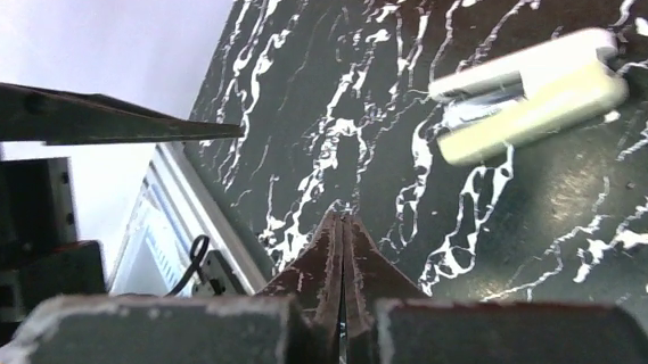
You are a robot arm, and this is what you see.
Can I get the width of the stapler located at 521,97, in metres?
0.050 metres
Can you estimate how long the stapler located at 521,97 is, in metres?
0.094 metres
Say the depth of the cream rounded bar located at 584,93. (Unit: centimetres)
22.5 centimetres
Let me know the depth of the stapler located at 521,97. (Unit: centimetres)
25.4 centimetres
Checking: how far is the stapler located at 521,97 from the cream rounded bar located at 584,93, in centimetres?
3.6 centimetres
